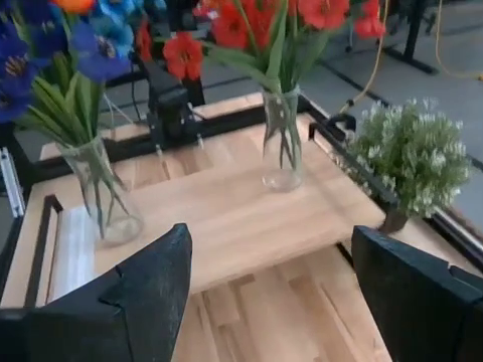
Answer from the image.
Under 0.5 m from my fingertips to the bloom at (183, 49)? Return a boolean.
True
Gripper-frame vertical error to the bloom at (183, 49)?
Up: 0.063 m
